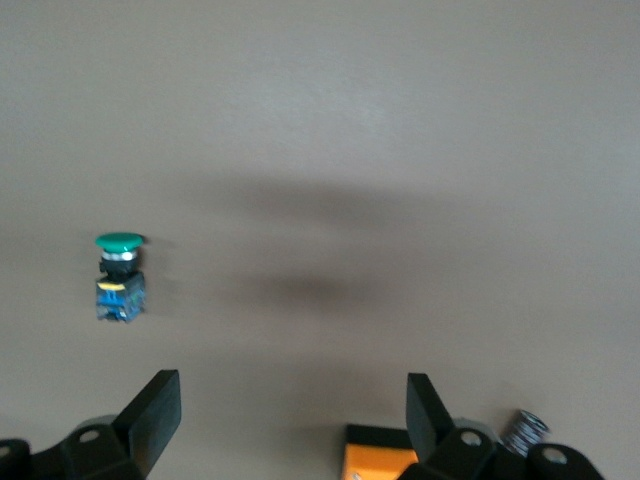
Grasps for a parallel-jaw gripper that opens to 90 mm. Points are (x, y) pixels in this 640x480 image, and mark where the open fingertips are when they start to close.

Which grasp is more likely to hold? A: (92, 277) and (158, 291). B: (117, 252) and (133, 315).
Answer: A

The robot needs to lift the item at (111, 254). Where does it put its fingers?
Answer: [[92, 236], [153, 310]]

